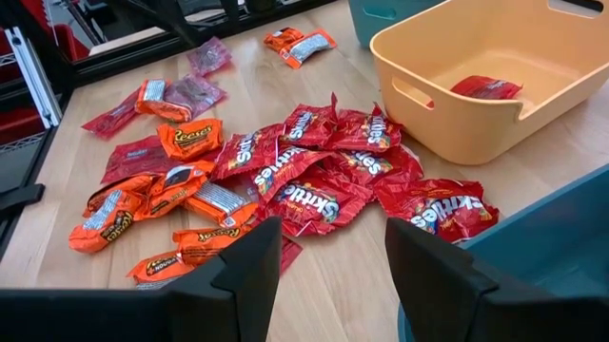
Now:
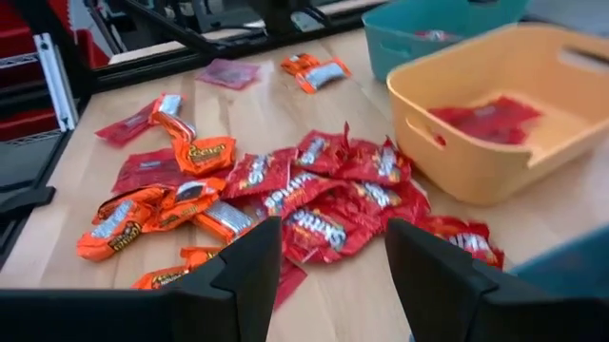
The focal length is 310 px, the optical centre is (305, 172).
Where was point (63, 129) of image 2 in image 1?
[47, 126]
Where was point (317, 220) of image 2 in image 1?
[308, 194]
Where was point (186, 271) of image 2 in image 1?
[179, 254]
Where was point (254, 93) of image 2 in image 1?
[238, 73]
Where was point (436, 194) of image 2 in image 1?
[428, 157]
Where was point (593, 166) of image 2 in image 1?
[587, 117]
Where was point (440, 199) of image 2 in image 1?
[432, 162]
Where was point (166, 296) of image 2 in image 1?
on the gripper
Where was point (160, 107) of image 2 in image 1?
[145, 94]
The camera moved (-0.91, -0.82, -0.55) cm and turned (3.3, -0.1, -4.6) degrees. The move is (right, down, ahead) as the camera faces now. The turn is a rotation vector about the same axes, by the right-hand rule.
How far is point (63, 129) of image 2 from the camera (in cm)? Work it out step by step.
In image 1: (47, 126)
Lens distortion: small
Corrected for the turn = (47, 126) rotated by (-3.3, 0.1, 4.6) degrees = (54, 124)
Disparity in x = 54 - 63 = -9 px, too small to triangulate
Depth by eye: about 46.5 cm
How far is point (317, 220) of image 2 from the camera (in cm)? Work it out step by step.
In image 1: (308, 194)
Lens distortion: small
Corrected for the turn = (308, 194) rotated by (-3.3, 0.1, 4.6) degrees = (306, 212)
Disparity in x = 306 - 317 = -11 px
Pixels from centre = 306 - 305 = 1 px
Depth = (focal length * move right - pixels from centre * move ahead) / disparity = (310 * (-0.91) - 1 * (-0.55)) / (-11) = (-282.1 - (-0.55)) / (-11) = -281.55 / (-11) = 25.6 cm
